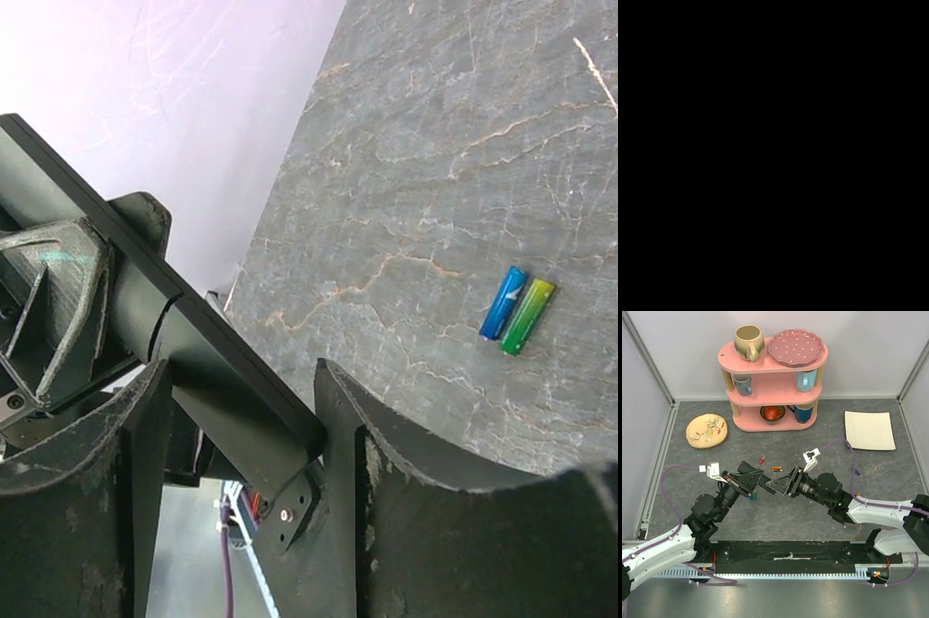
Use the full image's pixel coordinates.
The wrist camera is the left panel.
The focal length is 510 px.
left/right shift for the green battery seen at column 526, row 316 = right: 15.1 centimetres
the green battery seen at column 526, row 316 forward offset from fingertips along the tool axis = 8.5 centimetres
